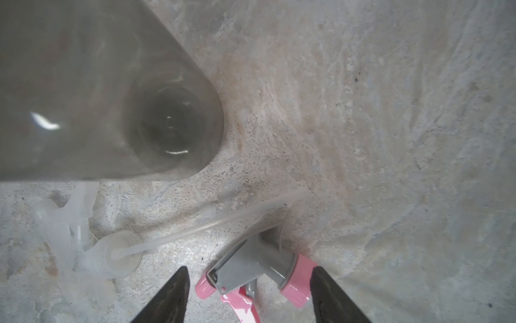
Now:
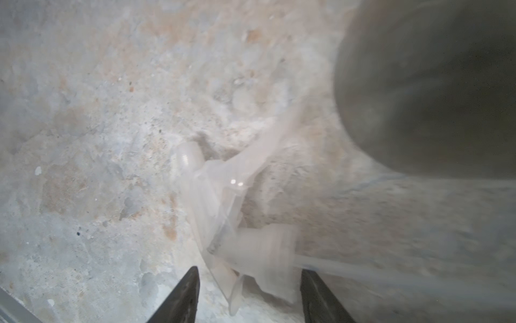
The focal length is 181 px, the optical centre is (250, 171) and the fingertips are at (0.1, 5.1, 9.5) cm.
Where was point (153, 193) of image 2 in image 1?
[30, 246]
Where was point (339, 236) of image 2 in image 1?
[160, 227]
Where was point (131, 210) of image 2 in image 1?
[15, 267]
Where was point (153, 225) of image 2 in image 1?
[37, 271]
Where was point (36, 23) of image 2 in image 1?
out of view
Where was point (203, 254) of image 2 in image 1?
[76, 275]
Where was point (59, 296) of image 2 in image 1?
out of view
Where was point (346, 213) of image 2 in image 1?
[158, 211]
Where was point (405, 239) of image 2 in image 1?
[192, 215]
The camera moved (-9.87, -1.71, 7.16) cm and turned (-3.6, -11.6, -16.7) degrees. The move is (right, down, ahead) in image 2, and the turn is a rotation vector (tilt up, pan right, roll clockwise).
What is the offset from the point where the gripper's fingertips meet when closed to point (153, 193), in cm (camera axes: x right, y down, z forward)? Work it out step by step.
In image 1: (30, 246)
Lens distortion: small
Without the rotation = (30, 246) rotated by (3.6, 11.6, 16.7) degrees = (98, 172)
Disparity in x = 98 - 153 = -55 px
Pixels from centre = 98 - 250 = -152 px
Depth = (focal length × move right - pixels from centre × move ahead) / disparity = (181 × (-9.87) - (-152) × 7.16) / (-55) = (-1786.47 - (-1088.32)) / (-55) = -698.15 / (-55) = 12.7 cm
Right of the camera = (x - centre x) × depth / focal length = (153 - 250) × 12.7 / 181 = -6.8 cm
Down from the camera = (y - centre y) × depth / focal length = (193 - 171) × 12.7 / 181 = 1.5 cm
Offset = (right, down, depth) - fingertips = (-6.8, 1.5, 12.7) - (0.1, 5.1, 9.5) = (-6.9, -3.6, 3.2) cm
Between the fingers? no
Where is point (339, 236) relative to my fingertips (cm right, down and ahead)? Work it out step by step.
In image 1: (160, 227)
Lens distortion: small
Without the rotation = (160, 227) rotated by (3.6, 11.6, 16.7) degrees = (193, 191)
Disparity in x = 193 - 339 = -146 px
Pixels from centre = 193 - 250 = -57 px
Depth = (focal length × move right - pixels from centre × move ahead) / disparity = (181 × (-9.87) - (-57) × 7.16) / (-146) = (-1786.47 - (-408.12)) / (-146) = -1378.35 / (-146) = 9.4 cm
Right of the camera ≈ 4.7 cm
Down from the camera ≈ 3.2 cm
Offset = (right, down, depth) - fingertips = (4.7, 3.2, 9.4) - (0.1, 5.1, 9.5) = (4.6, -1.9, -0.1) cm
Between the fingers? maybe
